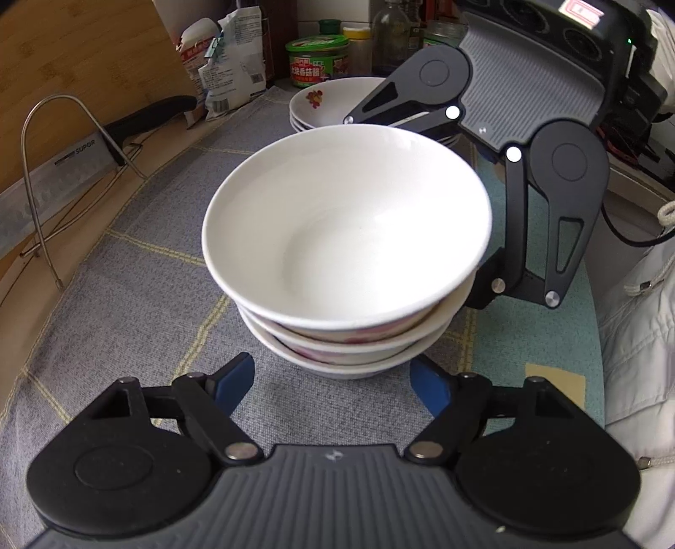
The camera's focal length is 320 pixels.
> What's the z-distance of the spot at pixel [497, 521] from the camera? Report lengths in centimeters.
3.5 centimeters
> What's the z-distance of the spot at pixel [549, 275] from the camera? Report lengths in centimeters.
11.7 centimeters
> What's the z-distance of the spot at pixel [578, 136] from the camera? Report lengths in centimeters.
9.9 centimeters
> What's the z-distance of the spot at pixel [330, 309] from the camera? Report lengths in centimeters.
13.8 centimeters
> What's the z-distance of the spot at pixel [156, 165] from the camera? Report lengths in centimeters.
31.2 centimeters
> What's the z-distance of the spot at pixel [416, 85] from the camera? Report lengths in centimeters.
14.7 centimeters
